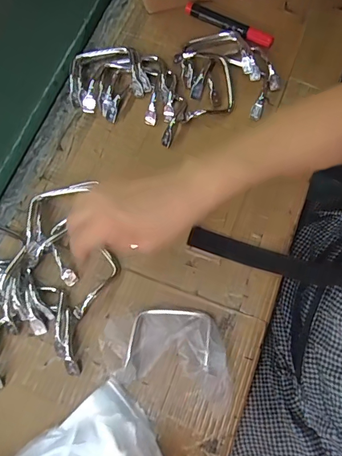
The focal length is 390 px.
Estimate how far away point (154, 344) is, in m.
0.395
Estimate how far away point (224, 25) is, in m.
0.551
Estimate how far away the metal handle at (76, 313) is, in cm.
44.1
